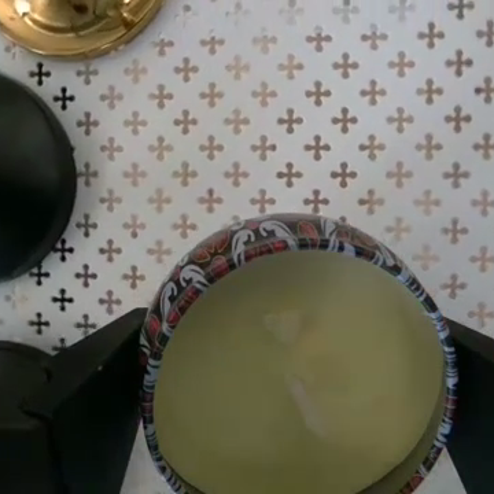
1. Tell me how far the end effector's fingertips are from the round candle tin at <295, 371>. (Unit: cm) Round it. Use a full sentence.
The straight-line distance between the gripper tips and the round candle tin at <295, 371> is 1 centimeter.
